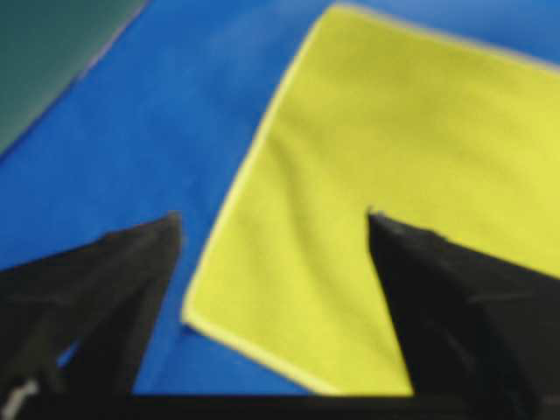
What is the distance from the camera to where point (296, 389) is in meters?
0.28

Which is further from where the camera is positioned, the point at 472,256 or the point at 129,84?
the point at 129,84

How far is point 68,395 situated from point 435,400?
74mm

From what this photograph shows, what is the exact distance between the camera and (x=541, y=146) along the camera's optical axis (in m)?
0.37

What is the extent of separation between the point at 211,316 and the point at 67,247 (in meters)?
0.10

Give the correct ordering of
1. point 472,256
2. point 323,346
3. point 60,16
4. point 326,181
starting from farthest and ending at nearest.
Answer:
1. point 60,16
2. point 326,181
3. point 323,346
4. point 472,256

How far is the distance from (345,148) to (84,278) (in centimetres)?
27.9

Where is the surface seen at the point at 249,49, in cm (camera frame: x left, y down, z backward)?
(1.5, -11.9, -42.1)

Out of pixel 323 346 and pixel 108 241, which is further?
pixel 323 346

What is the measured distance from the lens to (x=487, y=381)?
9.0cm

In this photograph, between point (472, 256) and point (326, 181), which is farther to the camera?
point (326, 181)

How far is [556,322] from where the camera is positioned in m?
0.09

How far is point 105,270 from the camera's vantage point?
11.0cm

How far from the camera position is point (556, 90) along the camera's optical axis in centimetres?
39.7

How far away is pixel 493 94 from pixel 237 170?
19.1cm

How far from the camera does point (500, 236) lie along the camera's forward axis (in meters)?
0.33

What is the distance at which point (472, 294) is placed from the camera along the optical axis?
97 millimetres

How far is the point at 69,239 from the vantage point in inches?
12.73

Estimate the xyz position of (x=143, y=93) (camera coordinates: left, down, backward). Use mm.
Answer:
(90, -80, -394)

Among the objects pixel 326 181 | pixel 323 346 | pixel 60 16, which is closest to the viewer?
pixel 323 346

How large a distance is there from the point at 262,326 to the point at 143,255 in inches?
6.85

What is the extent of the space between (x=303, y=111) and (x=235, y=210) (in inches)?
3.64

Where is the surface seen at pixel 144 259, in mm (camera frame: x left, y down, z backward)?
(30, 13, -133)
